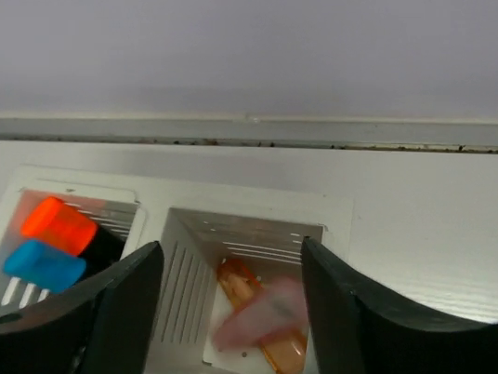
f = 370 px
How far from the camera would you say the organizer is in m? A rough figure will do. Number only.
0.19
How far from the camera would you say the orange cap at pixel (55, 222) is in m? A rough figure will do. Number only.
0.20
How far from the camera would you say the blue cap at pixel (41, 264) is in m? A rough figure will do. Number only.
0.19
longest dimension the orange cap at pixel (55, 222)
(in m) A rough figure will do. Number only.
0.03
I'd like to know the width of the orange cap at pixel (55, 222). (in m) A rough figure will do. Number only.
0.02
